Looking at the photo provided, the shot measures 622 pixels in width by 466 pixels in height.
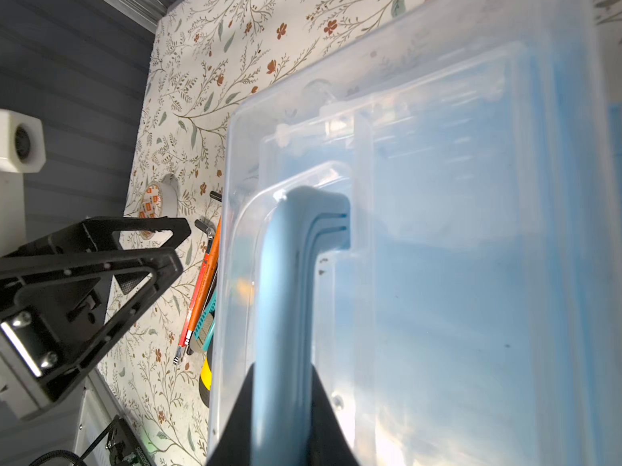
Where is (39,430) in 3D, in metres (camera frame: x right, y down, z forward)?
(-0.564, 0.386, 0.513)

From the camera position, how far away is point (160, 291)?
0.137 meters

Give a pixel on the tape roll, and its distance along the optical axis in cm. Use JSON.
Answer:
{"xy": [158, 203], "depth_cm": 41.1}

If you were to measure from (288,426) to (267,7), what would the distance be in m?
0.412

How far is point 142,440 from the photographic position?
396 millimetres

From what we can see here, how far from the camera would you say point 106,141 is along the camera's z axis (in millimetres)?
530

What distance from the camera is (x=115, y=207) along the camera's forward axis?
56.0 cm

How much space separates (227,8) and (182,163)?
22.8 cm

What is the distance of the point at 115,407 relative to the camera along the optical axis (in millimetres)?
463

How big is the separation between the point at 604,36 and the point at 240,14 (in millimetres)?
381

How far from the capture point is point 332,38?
26.6 cm

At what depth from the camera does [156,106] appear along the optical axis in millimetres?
494

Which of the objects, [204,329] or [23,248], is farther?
[204,329]

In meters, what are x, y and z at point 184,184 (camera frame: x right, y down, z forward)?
(-0.201, -0.072, 0.403)

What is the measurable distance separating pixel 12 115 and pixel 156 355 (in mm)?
367

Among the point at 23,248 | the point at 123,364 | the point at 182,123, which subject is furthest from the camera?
the point at 123,364

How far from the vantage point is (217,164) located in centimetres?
35.7

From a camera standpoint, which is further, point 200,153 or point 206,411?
point 200,153
